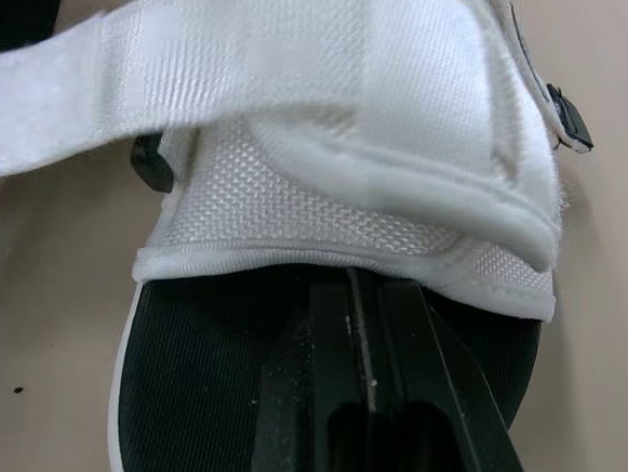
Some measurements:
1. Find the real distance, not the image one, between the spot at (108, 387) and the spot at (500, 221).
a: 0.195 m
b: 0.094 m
b: 0.094 m
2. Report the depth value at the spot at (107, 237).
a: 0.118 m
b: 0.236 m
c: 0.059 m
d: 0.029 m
a: 0.118 m
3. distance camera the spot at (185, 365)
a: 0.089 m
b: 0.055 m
a: 0.089 m
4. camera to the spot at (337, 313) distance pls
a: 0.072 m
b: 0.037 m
a: 0.072 m
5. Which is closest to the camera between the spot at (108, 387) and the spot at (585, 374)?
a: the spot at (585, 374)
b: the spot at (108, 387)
b: the spot at (108, 387)
